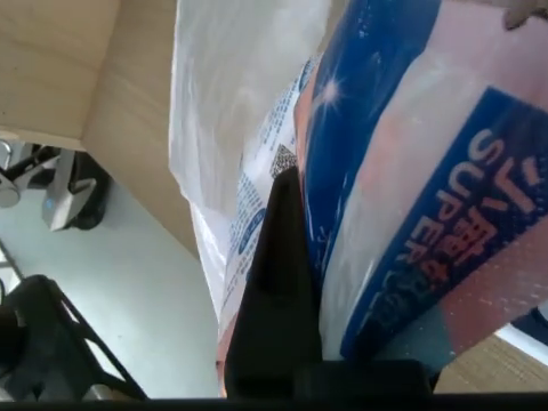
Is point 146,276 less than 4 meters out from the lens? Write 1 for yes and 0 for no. 1
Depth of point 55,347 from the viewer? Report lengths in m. approx. 0.437 meters
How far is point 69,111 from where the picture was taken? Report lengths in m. approx. 0.571 meters
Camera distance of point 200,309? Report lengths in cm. approx. 145.6 centimeters
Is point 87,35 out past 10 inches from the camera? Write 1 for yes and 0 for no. 1
